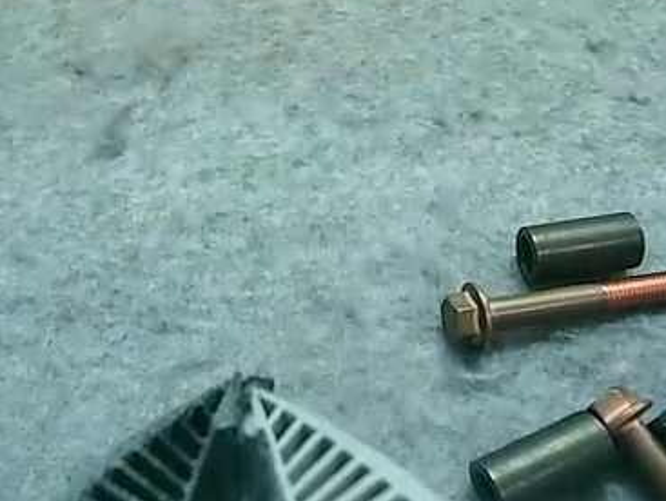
From the lens, the surface at (x=300, y=182) is about 28.4 cm away.
Of the surface at (x=254, y=11) and the surface at (x=271, y=273), the more distant from the viewpoint is the surface at (x=254, y=11).
Measured in 3D, the distance from the surface at (x=271, y=273) to the surface at (x=391, y=73) is 10.3 cm.
